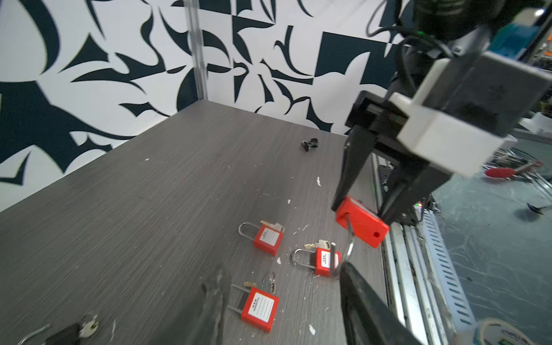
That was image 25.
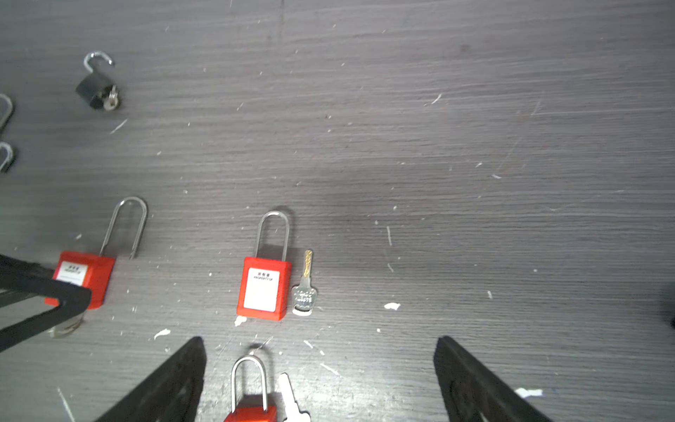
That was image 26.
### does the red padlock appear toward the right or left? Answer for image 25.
Right

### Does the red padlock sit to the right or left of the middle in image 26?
Left

